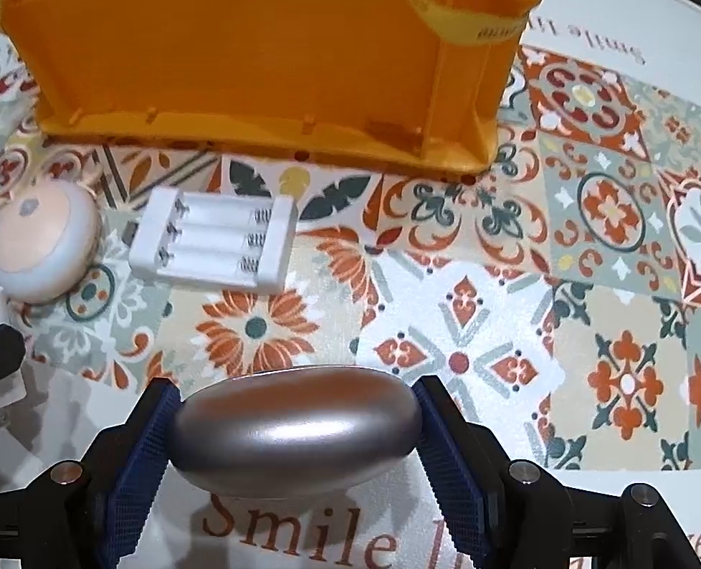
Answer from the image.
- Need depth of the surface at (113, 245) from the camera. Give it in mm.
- Roughly 211mm from the viewpoint.
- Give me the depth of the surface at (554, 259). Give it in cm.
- Roughly 21.3cm from the viewpoint.
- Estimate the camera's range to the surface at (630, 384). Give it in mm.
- Estimated at 186mm.
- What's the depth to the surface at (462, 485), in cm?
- I'd say 7.8cm.
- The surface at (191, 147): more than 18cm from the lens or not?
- yes
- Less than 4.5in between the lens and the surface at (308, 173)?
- no
